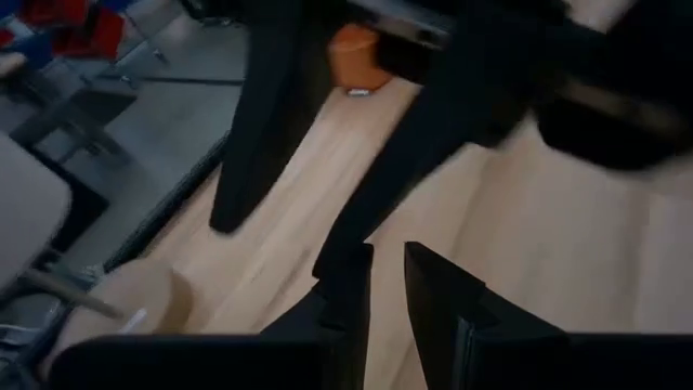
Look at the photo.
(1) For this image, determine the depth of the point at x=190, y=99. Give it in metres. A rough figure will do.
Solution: 2.92
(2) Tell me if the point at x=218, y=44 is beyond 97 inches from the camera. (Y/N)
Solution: Y
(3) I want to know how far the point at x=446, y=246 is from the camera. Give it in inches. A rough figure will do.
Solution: 13
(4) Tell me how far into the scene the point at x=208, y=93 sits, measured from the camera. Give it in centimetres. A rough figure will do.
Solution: 286
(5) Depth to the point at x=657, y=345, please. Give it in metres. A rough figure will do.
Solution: 0.03
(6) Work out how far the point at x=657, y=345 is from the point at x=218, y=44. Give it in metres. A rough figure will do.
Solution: 4.08
